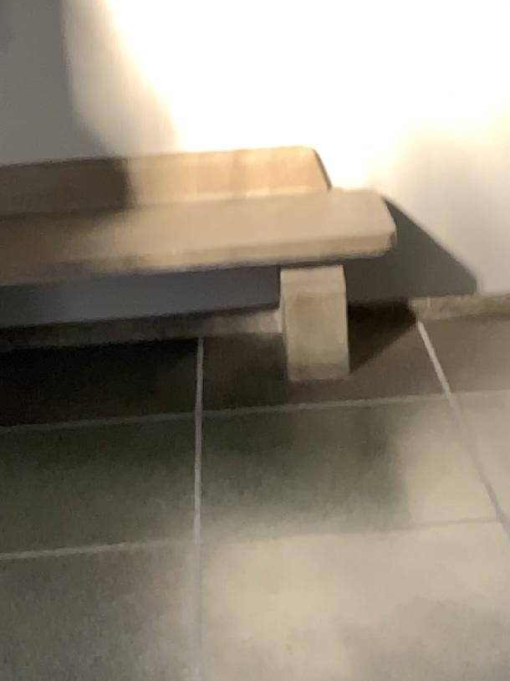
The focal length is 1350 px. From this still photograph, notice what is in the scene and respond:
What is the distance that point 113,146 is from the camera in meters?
4.11

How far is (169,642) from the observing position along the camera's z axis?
2.74 m

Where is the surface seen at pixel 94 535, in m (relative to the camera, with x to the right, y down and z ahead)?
(-0.37, 0.45, 3.16)

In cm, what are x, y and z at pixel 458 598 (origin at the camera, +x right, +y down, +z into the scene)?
(41, 51, 281)

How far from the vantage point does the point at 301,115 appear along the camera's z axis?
410 cm

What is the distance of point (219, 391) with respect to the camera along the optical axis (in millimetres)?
3834

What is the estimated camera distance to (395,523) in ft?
10.2

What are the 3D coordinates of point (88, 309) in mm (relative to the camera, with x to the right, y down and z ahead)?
(-489, -89, 3957)

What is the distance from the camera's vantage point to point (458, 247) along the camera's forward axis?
14.0 ft

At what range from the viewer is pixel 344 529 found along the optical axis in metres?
3.10

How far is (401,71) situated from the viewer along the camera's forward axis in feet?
13.3

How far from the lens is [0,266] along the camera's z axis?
3744 mm
